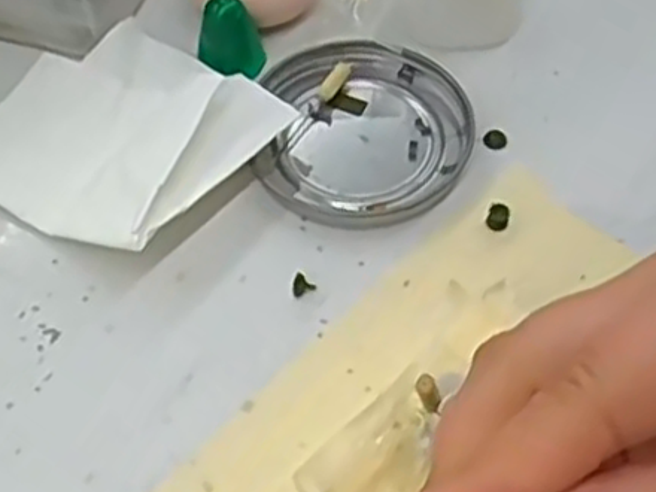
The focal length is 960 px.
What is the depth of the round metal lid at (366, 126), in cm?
34.0
